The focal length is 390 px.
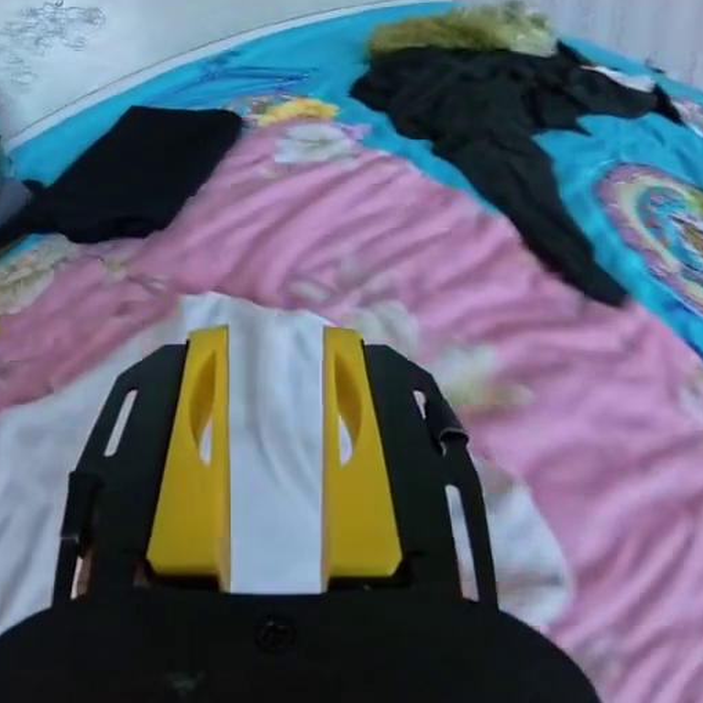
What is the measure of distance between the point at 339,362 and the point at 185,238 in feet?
1.263

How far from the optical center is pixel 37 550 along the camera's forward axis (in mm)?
220

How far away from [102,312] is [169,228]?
0.455 feet

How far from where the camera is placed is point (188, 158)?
46.6cm

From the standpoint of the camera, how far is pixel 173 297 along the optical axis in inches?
14.31

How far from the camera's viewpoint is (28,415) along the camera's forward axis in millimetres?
285

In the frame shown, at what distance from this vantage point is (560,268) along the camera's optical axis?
0.368 meters

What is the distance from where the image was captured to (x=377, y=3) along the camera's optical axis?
3.359 ft

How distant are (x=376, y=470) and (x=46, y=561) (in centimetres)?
31.0

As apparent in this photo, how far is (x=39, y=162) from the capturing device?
0.595 metres

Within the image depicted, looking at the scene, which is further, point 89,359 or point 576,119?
point 576,119

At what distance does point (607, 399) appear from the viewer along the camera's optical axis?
0.939 ft

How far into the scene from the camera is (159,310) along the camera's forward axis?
356mm

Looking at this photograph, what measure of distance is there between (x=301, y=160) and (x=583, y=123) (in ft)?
1.744

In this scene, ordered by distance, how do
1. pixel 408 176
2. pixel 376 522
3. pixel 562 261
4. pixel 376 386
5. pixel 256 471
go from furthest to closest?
pixel 408 176 > pixel 562 261 > pixel 256 471 > pixel 376 386 > pixel 376 522

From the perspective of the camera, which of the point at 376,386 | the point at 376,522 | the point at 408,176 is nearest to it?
the point at 376,522

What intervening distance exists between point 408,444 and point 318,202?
15.73 inches

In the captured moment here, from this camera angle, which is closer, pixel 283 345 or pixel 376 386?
pixel 376 386

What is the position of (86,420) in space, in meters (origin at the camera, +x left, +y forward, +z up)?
(0.231, 0.286, -0.065)

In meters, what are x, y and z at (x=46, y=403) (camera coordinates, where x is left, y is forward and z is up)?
(0.289, 0.294, -0.055)

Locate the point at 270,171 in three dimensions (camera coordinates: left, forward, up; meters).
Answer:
(0.104, 0.479, 0.242)

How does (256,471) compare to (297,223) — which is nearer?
(256,471)

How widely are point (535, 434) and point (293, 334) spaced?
20.7 centimetres
